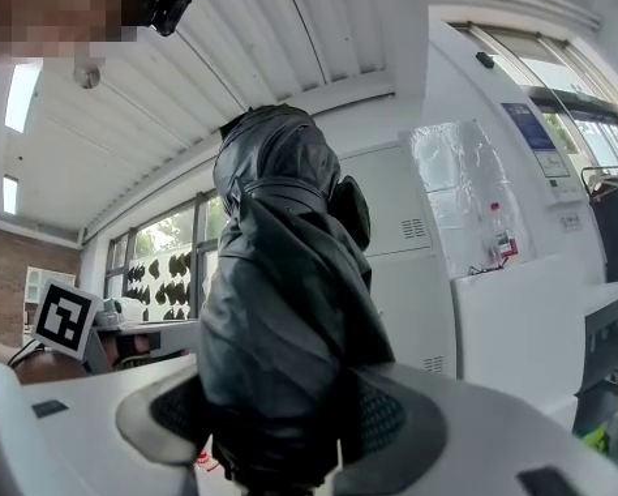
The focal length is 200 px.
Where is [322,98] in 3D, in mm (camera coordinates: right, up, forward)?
(143, 1183, 1370)

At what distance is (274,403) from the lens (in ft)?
0.184

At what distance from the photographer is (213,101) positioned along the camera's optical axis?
1.335 meters

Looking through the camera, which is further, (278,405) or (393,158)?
(393,158)

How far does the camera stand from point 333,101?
54.10 inches

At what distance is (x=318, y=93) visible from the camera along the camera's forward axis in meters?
1.391

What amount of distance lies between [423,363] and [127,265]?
3578 millimetres

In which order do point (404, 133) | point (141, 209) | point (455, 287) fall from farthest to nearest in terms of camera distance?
point (141, 209)
point (404, 133)
point (455, 287)

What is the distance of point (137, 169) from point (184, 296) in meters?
1.678

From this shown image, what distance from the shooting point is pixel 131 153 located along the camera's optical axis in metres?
1.514

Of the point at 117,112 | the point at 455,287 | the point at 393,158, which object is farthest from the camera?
the point at 117,112

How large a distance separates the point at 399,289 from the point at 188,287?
2.019 meters

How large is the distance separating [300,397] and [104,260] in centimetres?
440.1

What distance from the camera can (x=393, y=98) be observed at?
4.366ft

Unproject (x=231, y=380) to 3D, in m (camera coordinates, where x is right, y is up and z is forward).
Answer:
(-0.025, -0.046, 0.056)

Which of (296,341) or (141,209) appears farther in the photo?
(141,209)

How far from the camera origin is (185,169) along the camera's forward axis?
175.2 cm

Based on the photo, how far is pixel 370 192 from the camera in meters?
0.729

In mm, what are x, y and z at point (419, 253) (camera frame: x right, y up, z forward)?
(369, -18, 631)

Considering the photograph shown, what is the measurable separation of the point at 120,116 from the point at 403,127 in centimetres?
237.2

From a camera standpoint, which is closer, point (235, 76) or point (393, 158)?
point (393, 158)

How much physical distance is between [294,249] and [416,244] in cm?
67.7

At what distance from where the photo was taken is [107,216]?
2.164 meters
